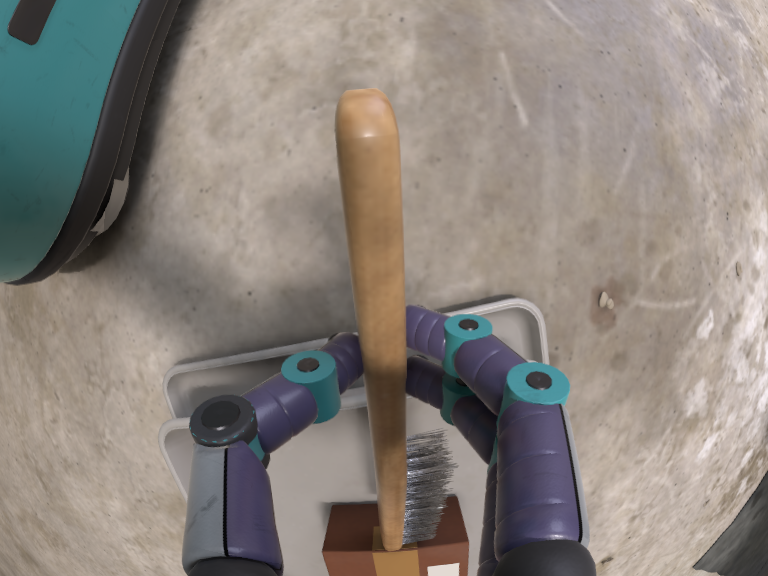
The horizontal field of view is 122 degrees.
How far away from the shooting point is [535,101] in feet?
0.793

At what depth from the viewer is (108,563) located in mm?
314

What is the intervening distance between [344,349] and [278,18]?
11.41 inches

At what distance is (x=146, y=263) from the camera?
26.1cm

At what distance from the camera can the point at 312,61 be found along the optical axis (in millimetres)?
241

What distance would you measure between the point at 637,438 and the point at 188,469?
1.334ft

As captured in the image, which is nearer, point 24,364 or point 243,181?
point 243,181

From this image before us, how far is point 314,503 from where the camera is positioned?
0.278 metres

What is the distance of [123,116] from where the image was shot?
0.594 ft

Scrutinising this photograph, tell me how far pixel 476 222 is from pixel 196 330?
237 millimetres

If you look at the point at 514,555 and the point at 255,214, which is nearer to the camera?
the point at 514,555

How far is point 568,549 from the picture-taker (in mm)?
36

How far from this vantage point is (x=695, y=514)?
0.288m

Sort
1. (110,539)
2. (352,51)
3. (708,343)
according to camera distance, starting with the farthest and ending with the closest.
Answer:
(110,539)
(708,343)
(352,51)

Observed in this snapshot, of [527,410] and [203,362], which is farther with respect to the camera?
[203,362]

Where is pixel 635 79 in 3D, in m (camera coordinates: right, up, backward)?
(0.232, 0.192, -0.235)

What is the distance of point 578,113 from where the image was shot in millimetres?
242

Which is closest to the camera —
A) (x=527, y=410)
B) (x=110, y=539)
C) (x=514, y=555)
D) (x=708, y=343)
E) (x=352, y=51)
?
(x=514, y=555)

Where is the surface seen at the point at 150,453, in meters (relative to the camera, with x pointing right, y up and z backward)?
(-0.235, -0.167, -0.283)

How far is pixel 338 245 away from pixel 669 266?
29.2cm

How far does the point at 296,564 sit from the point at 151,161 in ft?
1.352

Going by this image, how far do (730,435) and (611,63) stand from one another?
454 millimetres

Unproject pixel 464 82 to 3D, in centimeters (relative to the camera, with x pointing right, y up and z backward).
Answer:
(6.2, 15.8, -24.1)
